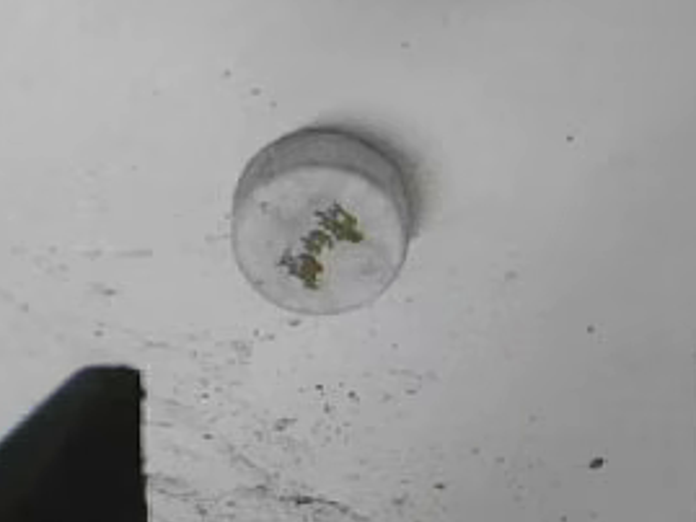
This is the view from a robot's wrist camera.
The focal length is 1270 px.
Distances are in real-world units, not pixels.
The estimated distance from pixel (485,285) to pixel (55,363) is 7.8 centimetres.
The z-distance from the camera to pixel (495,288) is 22.2 centimetres.
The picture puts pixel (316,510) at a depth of 24.9 centimetres.
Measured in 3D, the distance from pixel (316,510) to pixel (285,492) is 0.7 centimetres.
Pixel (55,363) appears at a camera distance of 23.3 centimetres.
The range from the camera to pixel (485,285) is 22.2 centimetres.
